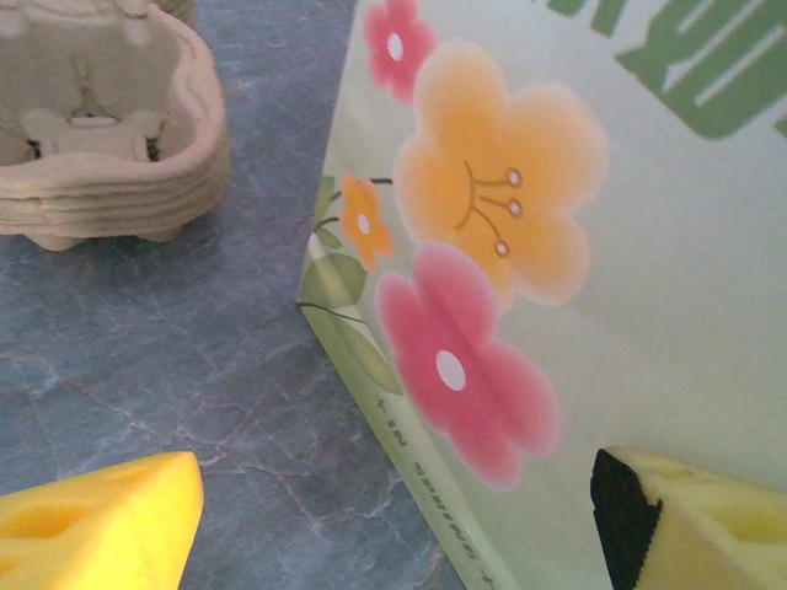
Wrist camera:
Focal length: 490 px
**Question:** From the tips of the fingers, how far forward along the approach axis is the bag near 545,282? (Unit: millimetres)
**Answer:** Close to 21 millimetres.

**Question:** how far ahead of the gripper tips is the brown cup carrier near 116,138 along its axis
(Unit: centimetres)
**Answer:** Approx. 15.8 centimetres.

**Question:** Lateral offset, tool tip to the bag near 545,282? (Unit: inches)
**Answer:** Roughly 1.2 inches right for the bag near 545,282.

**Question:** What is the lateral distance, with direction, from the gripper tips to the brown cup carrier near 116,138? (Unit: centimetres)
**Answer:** Something like 12.8 centimetres left.

